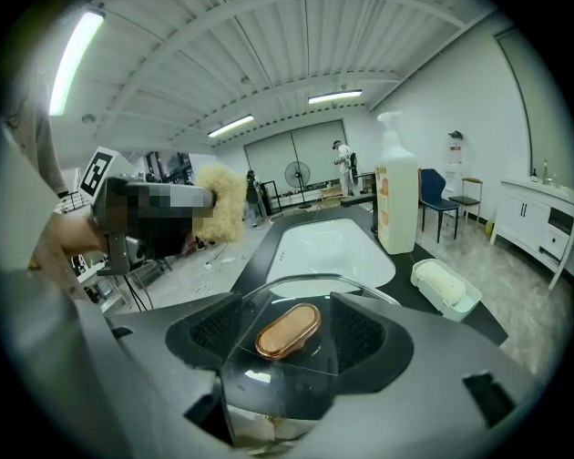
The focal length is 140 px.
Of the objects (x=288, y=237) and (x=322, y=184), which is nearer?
(x=288, y=237)

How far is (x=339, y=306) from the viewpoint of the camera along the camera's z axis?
0.073m

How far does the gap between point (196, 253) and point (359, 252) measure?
11.076 ft

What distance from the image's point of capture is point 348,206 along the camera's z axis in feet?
1.186

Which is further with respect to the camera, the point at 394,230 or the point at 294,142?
the point at 294,142

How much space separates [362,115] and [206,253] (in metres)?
6.073

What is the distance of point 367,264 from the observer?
0.292 meters

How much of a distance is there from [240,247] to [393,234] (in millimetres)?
2684

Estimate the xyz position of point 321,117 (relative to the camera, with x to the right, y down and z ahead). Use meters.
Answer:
(1.134, -3.663, 3.709)

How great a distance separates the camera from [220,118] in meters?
2.575

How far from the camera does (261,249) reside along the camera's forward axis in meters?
0.501

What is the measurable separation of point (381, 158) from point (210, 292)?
1936 millimetres

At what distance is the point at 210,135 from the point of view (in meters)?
2.819

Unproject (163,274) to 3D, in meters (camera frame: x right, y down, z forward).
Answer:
(-2.482, 0.920, 2.138)

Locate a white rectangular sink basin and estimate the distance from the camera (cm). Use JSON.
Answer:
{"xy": [327, 249], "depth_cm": 41.6}

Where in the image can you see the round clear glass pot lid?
(294, 374)

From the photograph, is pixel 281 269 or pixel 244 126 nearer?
pixel 281 269

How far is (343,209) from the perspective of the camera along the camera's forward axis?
28.03 inches

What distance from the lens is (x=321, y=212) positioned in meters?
0.745
